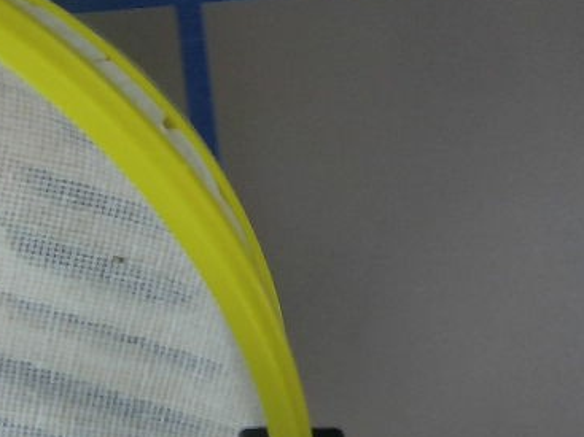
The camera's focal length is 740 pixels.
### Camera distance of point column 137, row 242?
Roughly 155 mm

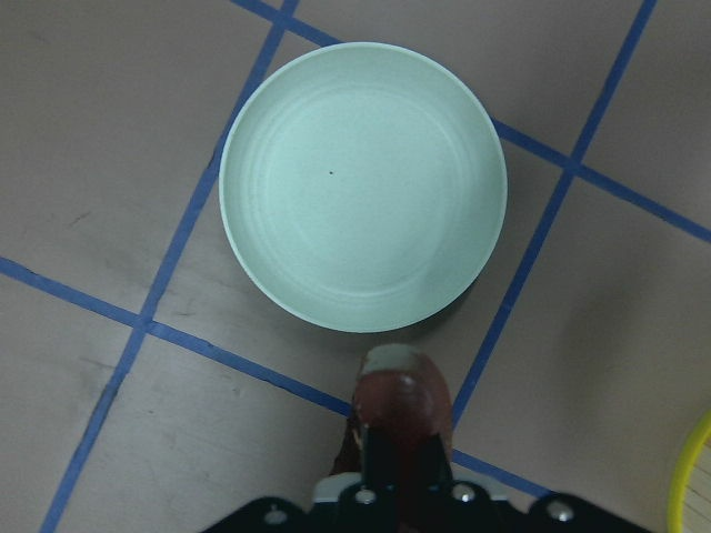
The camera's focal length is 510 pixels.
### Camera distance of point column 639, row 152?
Roughly 405 mm

